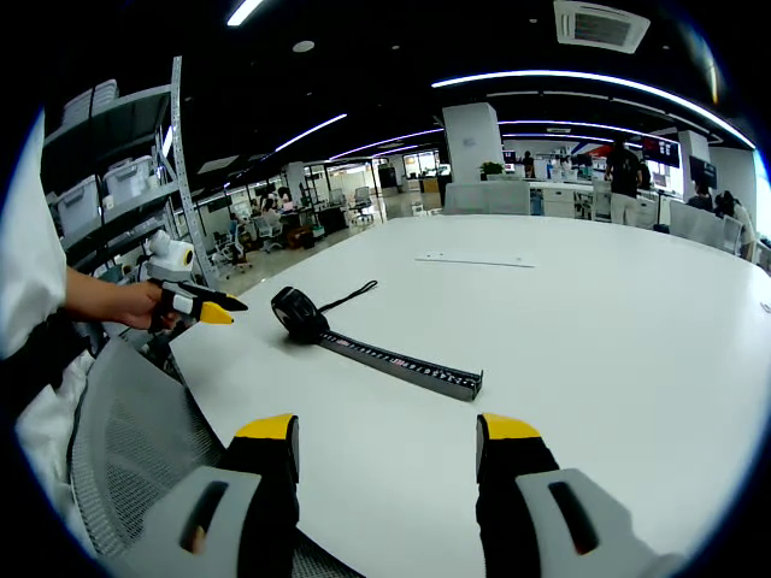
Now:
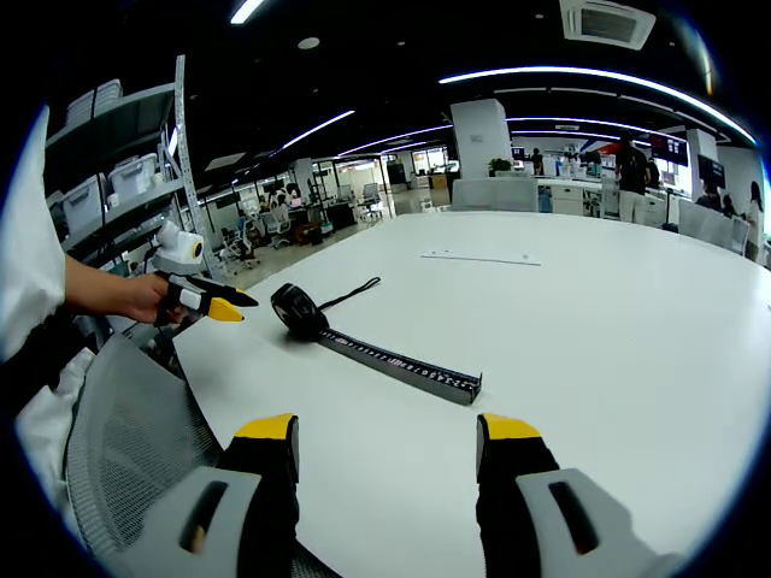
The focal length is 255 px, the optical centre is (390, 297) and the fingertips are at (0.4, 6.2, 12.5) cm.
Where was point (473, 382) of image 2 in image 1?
[474, 379]
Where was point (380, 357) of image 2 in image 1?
[382, 357]
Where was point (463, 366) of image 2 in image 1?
[463, 365]
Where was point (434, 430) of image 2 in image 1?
[437, 426]
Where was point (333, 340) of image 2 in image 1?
[334, 341]
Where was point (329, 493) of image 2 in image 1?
[330, 493]
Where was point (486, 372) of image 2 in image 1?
[486, 369]
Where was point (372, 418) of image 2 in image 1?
[376, 416]
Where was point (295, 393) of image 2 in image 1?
[296, 393]
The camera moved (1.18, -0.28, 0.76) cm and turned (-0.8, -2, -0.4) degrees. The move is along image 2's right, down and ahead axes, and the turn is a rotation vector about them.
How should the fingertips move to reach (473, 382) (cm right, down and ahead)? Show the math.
Match in image 1: (474, 379)
Lens distortion: small
Without the rotation = (474, 379) rotated by (0.8, 2, 0.4) degrees = (483, 377)
Parallax in x = 483 - 473 = 10 px
Pixels from centre = 483 - 390 = 93 px
Depth = (focal length * move right - pixels from centre * move ahead) / parallax = (255 * 1.18 - 93 * 0.76) / 10 = (300.9 - 70.68) / 10 = 230.22 / 10 = 23.0 cm
Right of the camera ~ 8.1 cm
Down from the camera ~ 8.3 cm
From the fingertips = (right, down, depth) - fingertips = (8.1, 8.3, 23.0) - (0.4, 6.2, 12.5) = (7.7, 2.1, 10.5) cm
Between the fingers? no
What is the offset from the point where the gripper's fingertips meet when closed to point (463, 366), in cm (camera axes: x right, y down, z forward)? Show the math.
Match in image 1: (463, 365)
Lens distortion: small
Without the rotation = (463, 365) rotated by (0.8, 2, 0.4) degrees = (472, 362)
Parallax in x = 472 - 463 = 9 px, too small to triangulate
Depth by eye ~ 28.0 cm
Right of the camera ~ 8.5 cm
Down from the camera ~ 8.1 cm
From the fingertips = (right, down, depth) - fingertips = (8.5, 8.1, 28.0) - (0.4, 6.2, 12.5) = (8.1, 1.9, 15.5) cm
Between the fingers? no
